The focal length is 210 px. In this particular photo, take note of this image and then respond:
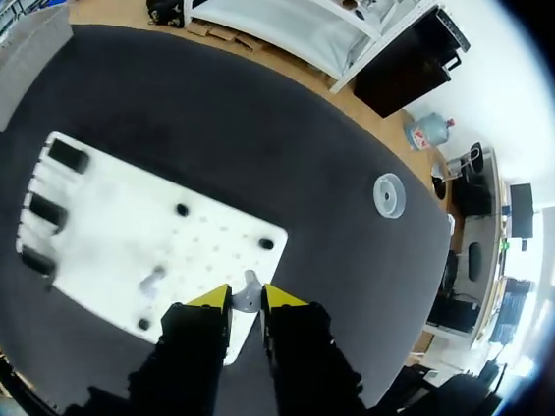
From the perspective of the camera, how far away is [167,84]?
17.7 cm

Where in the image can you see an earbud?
(247,293)

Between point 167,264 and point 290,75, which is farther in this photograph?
point 290,75

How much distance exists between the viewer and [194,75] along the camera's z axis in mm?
189

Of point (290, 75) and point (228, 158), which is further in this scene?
point (290, 75)

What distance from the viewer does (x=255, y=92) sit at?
0.21m

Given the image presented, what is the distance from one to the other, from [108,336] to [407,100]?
5.476ft

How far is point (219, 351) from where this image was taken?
7.2cm

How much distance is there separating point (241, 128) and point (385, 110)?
60.11 inches

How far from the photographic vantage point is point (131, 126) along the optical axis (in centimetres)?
16.1

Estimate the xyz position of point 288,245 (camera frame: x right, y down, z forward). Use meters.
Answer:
(0.011, 0.038, 0.207)

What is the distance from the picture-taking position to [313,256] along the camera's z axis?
0.22 meters

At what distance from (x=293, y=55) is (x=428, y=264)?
147.7 cm

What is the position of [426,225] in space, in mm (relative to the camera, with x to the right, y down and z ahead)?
(271, 29, 303)

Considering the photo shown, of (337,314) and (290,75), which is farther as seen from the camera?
(290,75)

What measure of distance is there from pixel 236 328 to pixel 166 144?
0.635 feet

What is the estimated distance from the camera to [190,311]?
8.9cm

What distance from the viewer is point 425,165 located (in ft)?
5.10
